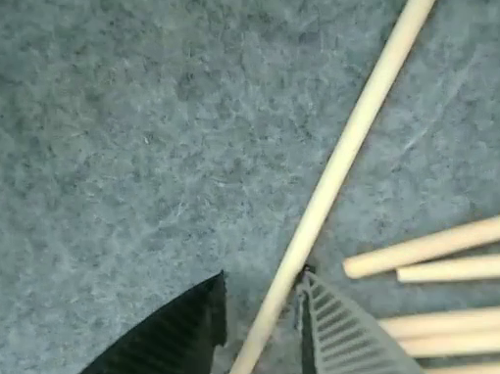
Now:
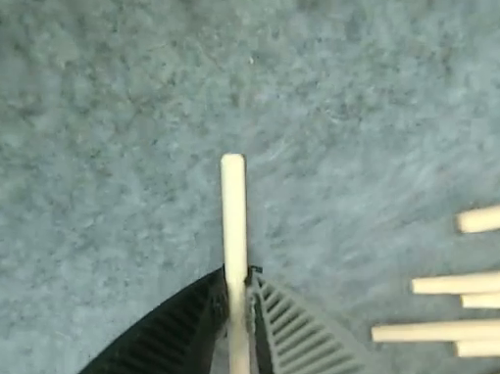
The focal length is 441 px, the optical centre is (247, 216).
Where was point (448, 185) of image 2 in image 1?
[331, 235]
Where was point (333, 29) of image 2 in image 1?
[209, 112]
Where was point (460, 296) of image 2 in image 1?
hidden
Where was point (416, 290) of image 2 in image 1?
hidden
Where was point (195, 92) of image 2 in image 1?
[105, 169]
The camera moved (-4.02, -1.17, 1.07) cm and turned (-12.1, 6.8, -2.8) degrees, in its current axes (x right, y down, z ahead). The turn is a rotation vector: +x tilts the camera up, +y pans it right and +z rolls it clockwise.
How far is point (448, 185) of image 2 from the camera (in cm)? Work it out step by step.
Match in image 1: (331, 235)
Lens distortion: small
Without the rotation = (331, 235) rotated by (12.1, -6.8, 2.8) degrees = (280, 144)
Parallax in x = 280 - 448 = -168 px
Pixels from centre = 280 - 247 = 33 px
Depth = (focal length × move right - pixels from centre × move ahead) / parallax = (441 × (-4.02) - 33 × 1.07) / (-168) = (-1772.82 - 35.31) / (-168) = -1808.13 / (-168) = 10.8 cm
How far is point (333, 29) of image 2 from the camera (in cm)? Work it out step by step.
Match in image 1: (209, 112)
Lens distortion: small
Without the rotation = (209, 112) rotated by (12.1, -6.8, 2.8) degrees = (158, 1)
Parallax in x = 158 - 333 = -175 px
Pixels from centre = 158 - 247 = -89 px
Depth = (focal length × move right - pixels from centre × move ahead) / parallax = (441 × (-4.02) - (-89) × 1.07) / (-175) = (-1772.82 - (-95.23)) / (-175) = -1677.59 / (-175) = 9.6 cm
